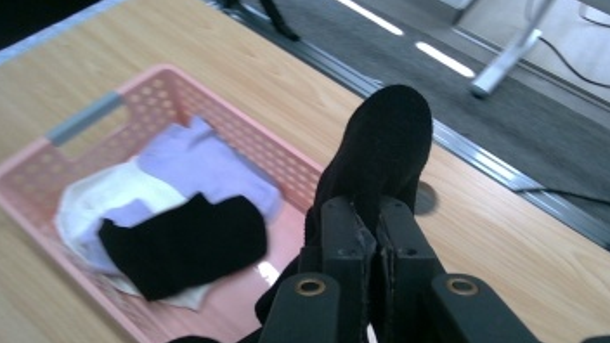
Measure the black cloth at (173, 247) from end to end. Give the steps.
Physical size ~ 14.6 cm
Endpoints: (114, 264), (265, 223)
Size in pixels = sqrt((265 - 114)**2 + (264 - 223)**2) = 156 px
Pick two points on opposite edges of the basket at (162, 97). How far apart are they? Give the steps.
Physical size ~ 21.1 cm
Endpoints: (83, 290), (252, 121)
Size in pixels = sqrt((252 - 83)**2 + (290 - 121)**2) = 239 px
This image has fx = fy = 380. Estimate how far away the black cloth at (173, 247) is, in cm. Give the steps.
Depth = focal length * physical size / size in pixels = 380 * 14.6 / 156 = 35.6 cm
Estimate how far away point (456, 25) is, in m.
1.603
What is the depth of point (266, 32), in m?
1.489
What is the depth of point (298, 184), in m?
0.403
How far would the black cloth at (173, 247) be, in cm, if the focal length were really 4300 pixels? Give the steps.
Depth = focal length * physical size / size in pixels = 4300 * 14.6 / 156 = 402.4 cm
